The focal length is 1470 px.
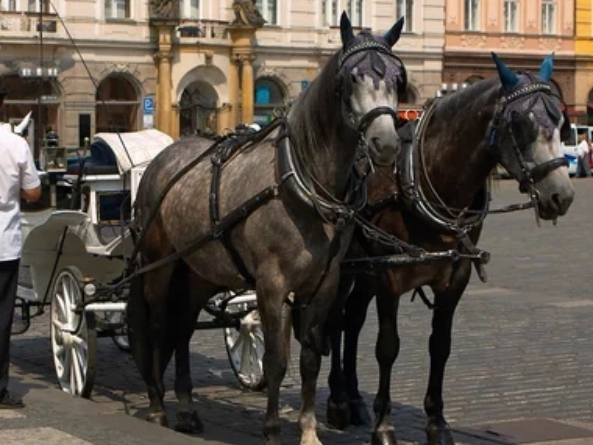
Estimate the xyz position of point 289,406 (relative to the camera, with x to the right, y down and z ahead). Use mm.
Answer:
(-46, 1212, 9700)

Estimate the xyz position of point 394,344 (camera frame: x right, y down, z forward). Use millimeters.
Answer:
(547, 682, 8268)

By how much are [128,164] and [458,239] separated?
3.57 m

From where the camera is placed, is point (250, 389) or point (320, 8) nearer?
point (250, 389)

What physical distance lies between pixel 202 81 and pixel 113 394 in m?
38.5

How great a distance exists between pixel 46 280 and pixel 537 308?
5600 mm

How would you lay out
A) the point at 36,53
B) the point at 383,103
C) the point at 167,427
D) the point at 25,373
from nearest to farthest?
the point at 383,103
the point at 167,427
the point at 25,373
the point at 36,53

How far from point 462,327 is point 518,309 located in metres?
1.42

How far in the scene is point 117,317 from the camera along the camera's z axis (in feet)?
34.8

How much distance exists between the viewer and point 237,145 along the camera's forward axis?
8390 mm

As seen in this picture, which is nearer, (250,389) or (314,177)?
(314,177)

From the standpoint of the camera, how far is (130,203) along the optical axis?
428 inches

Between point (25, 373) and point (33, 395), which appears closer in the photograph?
point (33, 395)

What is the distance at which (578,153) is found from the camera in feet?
172

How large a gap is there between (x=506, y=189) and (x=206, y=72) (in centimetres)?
1234

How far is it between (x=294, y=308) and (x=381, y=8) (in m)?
45.1

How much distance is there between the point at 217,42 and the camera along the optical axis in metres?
48.1

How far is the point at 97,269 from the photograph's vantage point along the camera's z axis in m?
10.9

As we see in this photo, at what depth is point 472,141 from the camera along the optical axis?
806 centimetres

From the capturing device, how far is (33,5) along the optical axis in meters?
45.2

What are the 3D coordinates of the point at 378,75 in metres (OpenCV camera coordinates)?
(0.40, -0.72, 7.23)

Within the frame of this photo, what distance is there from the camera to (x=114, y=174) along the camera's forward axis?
37.6 ft

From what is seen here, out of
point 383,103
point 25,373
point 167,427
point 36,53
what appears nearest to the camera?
point 383,103
